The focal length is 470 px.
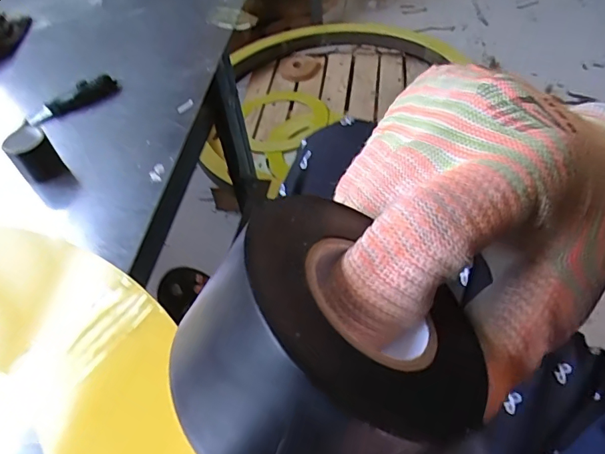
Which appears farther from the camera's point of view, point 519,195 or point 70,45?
point 70,45

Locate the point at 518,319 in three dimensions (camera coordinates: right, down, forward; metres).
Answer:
(0.060, 0.026, 0.131)

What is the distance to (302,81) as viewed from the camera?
5.499 feet

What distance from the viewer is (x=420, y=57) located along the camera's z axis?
65.54 inches

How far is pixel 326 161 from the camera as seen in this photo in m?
0.391

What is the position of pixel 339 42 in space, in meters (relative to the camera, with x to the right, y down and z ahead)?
(0.139, -0.695, 1.770)

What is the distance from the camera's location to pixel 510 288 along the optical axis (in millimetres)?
136

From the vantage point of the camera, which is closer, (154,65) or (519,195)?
(519,195)

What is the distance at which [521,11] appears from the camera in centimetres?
221.5

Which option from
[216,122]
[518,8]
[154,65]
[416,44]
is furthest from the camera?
[518,8]

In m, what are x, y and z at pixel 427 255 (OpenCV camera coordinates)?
(0.028, 0.006, 0.104)

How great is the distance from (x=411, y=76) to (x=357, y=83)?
0.894 feet

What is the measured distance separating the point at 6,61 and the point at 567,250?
27.71 inches

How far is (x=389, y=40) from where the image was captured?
1.698 m

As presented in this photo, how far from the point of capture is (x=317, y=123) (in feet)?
5.038

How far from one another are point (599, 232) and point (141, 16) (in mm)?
678

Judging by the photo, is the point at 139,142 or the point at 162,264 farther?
the point at 162,264

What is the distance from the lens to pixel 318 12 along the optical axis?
88.77 inches

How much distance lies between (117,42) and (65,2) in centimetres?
18.4

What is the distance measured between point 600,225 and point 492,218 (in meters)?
0.052

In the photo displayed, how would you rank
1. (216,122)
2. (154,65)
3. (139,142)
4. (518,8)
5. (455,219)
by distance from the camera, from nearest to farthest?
1. (455,219)
2. (139,142)
3. (154,65)
4. (216,122)
5. (518,8)

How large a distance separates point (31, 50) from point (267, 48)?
49.58 inches

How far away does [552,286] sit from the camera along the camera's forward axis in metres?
0.136
